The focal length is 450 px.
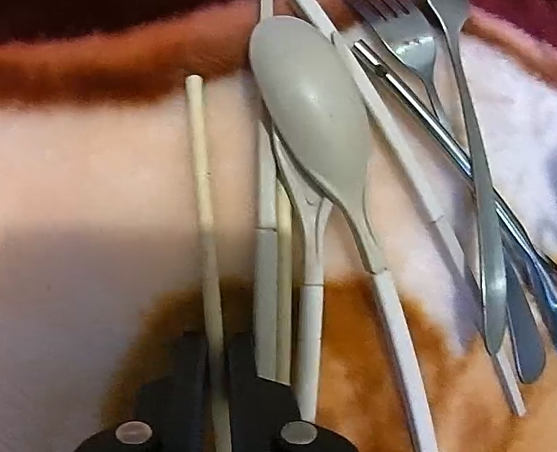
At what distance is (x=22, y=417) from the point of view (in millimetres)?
105

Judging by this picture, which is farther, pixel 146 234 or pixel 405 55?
pixel 405 55

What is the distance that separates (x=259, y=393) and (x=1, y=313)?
0.077 m

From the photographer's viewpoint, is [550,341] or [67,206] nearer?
[67,206]

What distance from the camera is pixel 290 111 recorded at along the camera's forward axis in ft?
0.383

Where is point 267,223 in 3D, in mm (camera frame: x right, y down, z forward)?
(-3, -1, 123)

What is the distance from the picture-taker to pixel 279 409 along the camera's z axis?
8.5cm

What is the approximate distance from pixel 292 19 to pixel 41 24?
79 millimetres

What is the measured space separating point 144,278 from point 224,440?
51 mm

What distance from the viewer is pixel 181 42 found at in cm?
12.7

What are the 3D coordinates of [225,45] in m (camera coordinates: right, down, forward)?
(-0.016, -0.057, 0.131)

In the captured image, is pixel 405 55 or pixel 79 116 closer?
pixel 79 116

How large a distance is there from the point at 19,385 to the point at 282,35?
12.5cm

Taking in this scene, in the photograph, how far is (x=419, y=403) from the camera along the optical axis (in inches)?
5.07

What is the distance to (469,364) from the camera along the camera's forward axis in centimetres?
14.4

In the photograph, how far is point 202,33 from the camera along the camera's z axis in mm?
130

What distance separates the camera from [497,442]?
5.75 inches

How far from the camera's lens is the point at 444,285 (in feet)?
0.473

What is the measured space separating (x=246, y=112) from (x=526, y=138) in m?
0.118

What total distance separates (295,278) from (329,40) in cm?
7.2

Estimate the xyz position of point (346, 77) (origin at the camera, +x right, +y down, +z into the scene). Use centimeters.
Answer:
(2.0, -4.3, 12.4)
